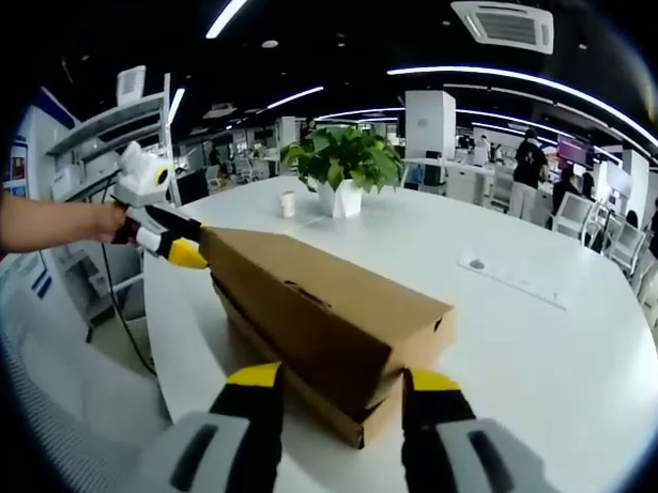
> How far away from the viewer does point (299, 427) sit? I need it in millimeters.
From where the picture was taken, point (299, 427) is about 176 millimeters away.
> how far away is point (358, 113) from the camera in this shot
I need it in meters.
The distance from the camera to point (358, 113) is 5.888 meters.
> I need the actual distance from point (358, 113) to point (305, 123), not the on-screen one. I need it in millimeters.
Taking depth into account, point (358, 113) and point (305, 123) are 1654 millimeters apart.
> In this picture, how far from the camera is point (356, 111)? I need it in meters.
From the lens, point (356, 111) is about 5.690 meters away.
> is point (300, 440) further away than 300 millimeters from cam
No
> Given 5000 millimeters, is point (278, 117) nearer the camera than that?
No
